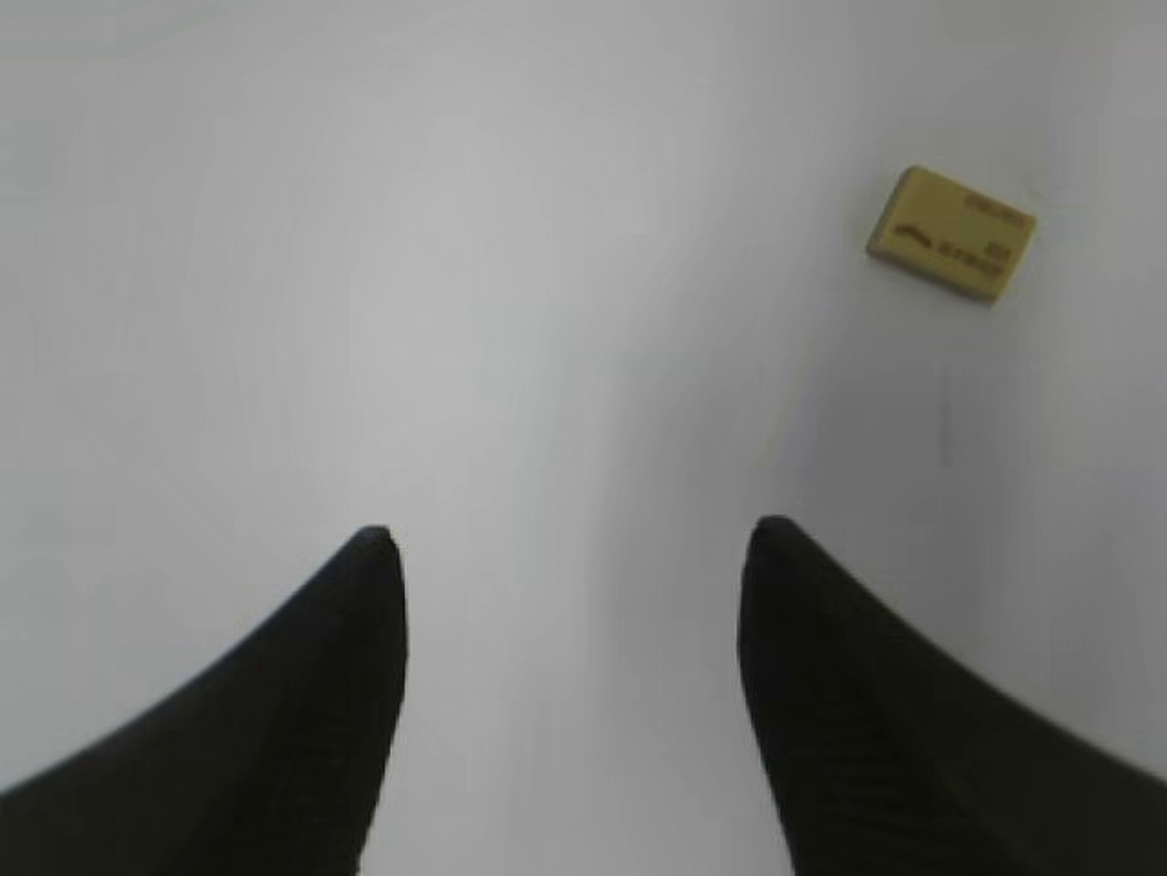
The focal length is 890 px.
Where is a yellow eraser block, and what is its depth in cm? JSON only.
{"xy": [945, 232], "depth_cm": 20.6}
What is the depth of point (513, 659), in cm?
23.5
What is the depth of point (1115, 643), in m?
0.227
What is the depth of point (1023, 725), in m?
0.074
